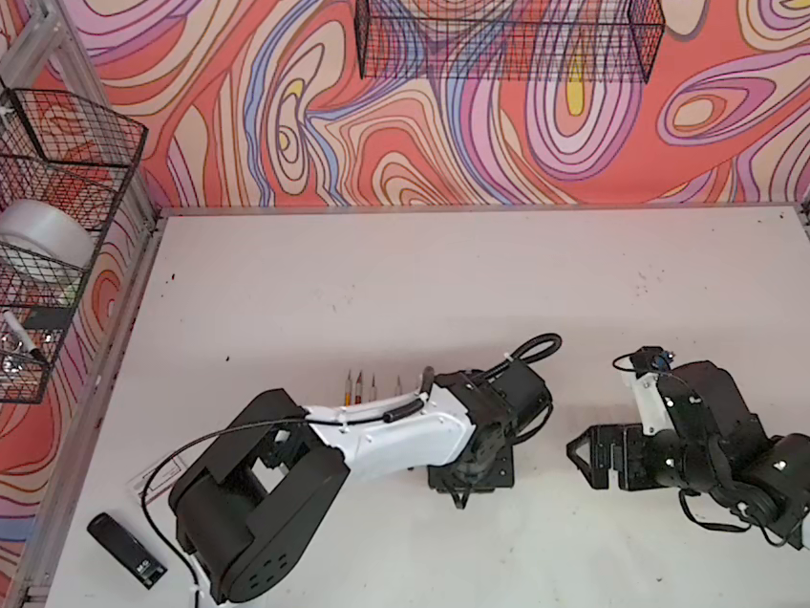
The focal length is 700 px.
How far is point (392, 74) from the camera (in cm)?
107.3
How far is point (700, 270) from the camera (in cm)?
114.1
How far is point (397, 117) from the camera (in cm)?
112.8
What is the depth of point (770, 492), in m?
0.57
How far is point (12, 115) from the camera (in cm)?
83.9
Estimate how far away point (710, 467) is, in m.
0.64
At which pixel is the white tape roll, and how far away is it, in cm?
(44, 241), 73.9 cm
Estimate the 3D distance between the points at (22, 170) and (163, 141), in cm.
39.6
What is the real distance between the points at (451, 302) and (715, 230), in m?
0.48
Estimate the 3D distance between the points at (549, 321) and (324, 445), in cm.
62.9
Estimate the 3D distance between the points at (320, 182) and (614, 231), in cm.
51.5
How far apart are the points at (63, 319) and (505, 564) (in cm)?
58.0
